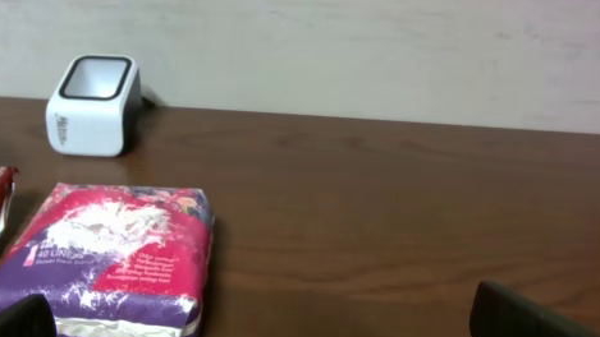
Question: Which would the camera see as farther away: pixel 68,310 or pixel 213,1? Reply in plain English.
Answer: It would be pixel 213,1.

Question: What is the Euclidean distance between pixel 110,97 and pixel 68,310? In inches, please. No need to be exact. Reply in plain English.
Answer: About 11 inches, straight-line.

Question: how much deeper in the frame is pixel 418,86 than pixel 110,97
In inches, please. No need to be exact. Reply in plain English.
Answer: by 6 inches

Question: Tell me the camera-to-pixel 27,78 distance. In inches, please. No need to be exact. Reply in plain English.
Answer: It's 22 inches away.

